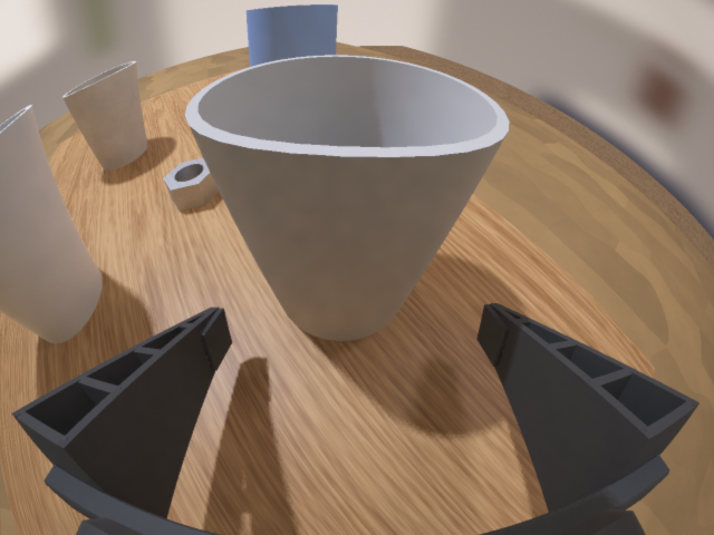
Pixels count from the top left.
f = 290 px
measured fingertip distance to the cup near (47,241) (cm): 13.4
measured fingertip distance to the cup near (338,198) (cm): 5.8
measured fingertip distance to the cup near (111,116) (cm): 25.0
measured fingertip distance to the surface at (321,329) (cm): 1.5
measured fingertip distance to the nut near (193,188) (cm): 12.8
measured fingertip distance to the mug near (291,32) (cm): 21.9
